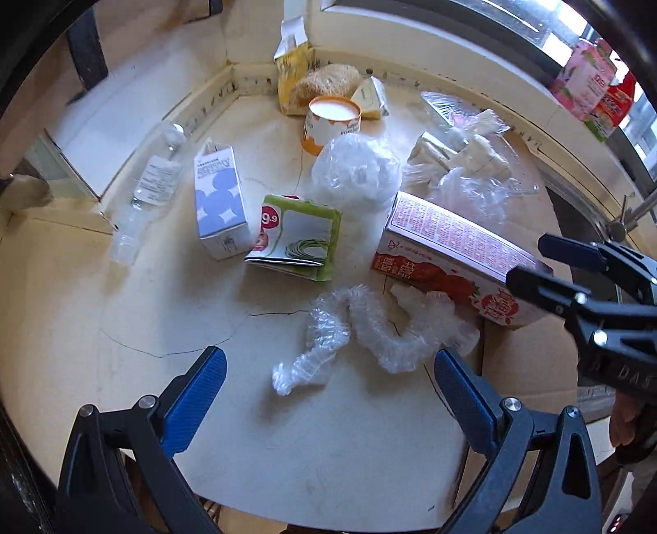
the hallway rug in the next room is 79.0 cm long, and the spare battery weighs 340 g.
**Question:** Please determine whether the paper cup near (x=331, y=123) is closer to the camera than the point at (x=371, y=201).
**Answer:** no

**Question:** Judging by depth only, is the point at (x=435, y=180) nearer to the viewer than the point at (x=219, y=481)?
**Answer:** no

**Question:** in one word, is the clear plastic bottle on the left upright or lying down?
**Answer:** lying

**Question:** What is the depth value of the point at (x=235, y=418)? Use a full sentence.
**Answer:** The camera is separated from the point at (x=235, y=418) by 14.3 cm.

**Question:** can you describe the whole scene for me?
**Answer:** a pale, cracked countertop is scattered with packaging, including a few boxes, an empty clear bottle, a small orange and white tub and several bits of crumpled clear plastic. black gripper jaws with blue pads reach in from the bottom, and another black gripper comes in from the right. there's a window along the top right with a couple of colourful packages by it.

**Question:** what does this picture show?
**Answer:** it shows black grippers around a worn, cream-coloured counter littered with boxes, plastic wrap and other packaging.

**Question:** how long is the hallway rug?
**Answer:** the hallway rug is 79.0 cm long.

